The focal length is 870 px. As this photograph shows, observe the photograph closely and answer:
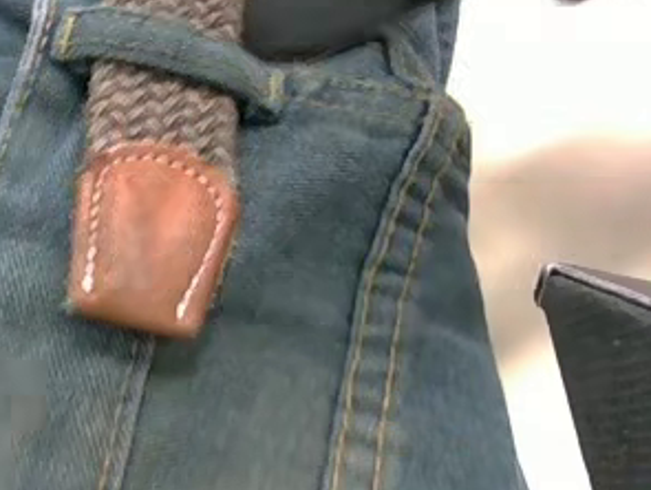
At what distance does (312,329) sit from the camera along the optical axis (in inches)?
8.07

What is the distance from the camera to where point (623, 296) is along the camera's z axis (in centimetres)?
9.3

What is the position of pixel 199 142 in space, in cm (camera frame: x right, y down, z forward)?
(-2.8, -2.3, 19.5)

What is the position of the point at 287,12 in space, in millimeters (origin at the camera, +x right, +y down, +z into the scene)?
(-9, -54, 206)

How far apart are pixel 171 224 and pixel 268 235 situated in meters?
0.030

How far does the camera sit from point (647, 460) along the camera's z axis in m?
0.086

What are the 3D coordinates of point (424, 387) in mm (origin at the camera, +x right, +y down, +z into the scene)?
(22, 33, 206)

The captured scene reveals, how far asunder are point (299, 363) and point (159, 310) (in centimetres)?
3.7

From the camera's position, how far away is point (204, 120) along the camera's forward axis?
19.8cm

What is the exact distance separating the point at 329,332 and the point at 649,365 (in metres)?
0.123

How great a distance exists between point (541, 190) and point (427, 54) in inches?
2.29

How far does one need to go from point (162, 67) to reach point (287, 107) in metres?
0.036

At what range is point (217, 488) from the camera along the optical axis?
180 millimetres

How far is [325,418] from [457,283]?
5.2 cm

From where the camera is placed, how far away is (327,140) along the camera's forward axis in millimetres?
221

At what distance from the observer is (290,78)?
223 mm

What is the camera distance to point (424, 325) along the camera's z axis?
0.215 metres

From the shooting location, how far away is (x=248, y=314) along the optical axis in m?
0.202
